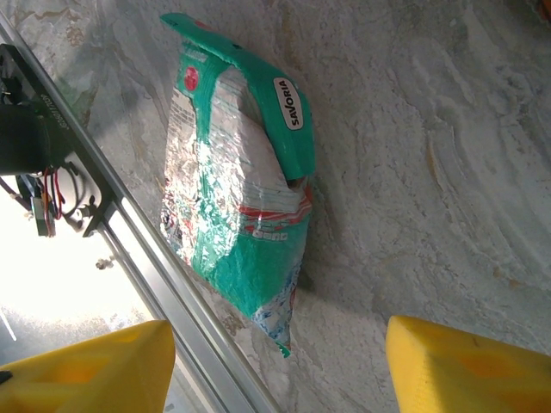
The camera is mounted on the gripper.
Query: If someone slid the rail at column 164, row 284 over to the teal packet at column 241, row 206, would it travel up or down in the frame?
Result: up
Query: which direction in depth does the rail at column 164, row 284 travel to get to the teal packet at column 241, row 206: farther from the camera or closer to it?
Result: closer
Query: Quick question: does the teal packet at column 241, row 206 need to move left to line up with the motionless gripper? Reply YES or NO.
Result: NO
